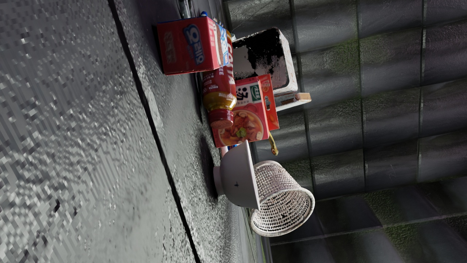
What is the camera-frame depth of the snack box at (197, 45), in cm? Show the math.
Edge pixels: (160, 50), (227, 40)
Actual size across the line of sight ≈ 8.8 cm
Size in the image = √((227 - 160)² + (50 - 40)²) = 68 px
Focal length ≈ 330 px
Distance = focal length · actual size / size in the image = 330 · 8.8 / 68 = 42.7 cm
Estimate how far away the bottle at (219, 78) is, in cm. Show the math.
Edge pixels: (226, 31), (233, 121)
Actual size across the line of sight ≈ 15.3 cm
Size in the image = √((233 - 226)² + (121 - 31)²) = 90 px
Distance = focal length · actual size / size in the image = 330 · 15.3 / 90 = 56.1 cm
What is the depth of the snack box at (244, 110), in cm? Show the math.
Edge pixels: (211, 129), (277, 116)
Actual size across the line of sight ≈ 12.5 cm
Size in the image = √((277 - 211)² + (129 - 116)²) = 67 px
Distance = focal length · actual size / size in the image = 330 · 12.5 / 67 = 61.6 cm
